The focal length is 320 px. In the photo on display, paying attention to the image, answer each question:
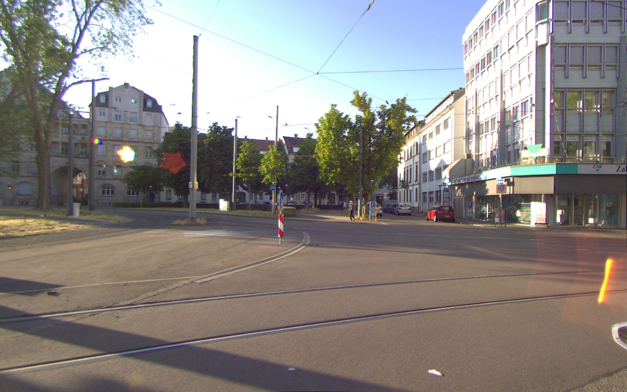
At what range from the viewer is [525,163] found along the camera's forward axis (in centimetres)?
2079

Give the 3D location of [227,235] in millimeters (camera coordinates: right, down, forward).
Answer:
(-3362, 1343, 12254)

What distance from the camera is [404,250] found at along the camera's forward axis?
9403 mm

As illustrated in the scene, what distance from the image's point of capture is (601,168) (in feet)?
64.2

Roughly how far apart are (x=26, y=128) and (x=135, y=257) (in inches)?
857

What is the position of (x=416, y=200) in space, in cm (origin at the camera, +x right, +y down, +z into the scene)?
(1645, 32, 5279)

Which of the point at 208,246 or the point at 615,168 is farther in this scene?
the point at 615,168

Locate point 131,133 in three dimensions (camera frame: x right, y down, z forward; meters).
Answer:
(-40.02, -13.63, 69.74)

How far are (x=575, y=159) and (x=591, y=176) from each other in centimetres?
198

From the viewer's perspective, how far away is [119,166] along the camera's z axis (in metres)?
69.0

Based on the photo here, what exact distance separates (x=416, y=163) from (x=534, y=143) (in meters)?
31.8

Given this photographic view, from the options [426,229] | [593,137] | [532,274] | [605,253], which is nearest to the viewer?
[532,274]

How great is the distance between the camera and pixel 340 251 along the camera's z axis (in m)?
9.13

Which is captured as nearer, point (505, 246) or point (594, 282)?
point (594, 282)

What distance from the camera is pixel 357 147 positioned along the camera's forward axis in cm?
3270

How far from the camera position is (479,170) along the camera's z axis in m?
25.5

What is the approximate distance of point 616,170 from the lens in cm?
1961

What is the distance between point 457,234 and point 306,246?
8.73m

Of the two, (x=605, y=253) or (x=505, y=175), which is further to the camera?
(x=505, y=175)

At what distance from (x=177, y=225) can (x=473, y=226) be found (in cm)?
1811

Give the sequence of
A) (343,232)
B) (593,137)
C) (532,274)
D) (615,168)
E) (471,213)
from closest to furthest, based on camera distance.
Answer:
1. (532,274)
2. (343,232)
3. (615,168)
4. (593,137)
5. (471,213)

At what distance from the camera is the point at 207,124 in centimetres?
4424

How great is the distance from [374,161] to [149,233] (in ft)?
67.4
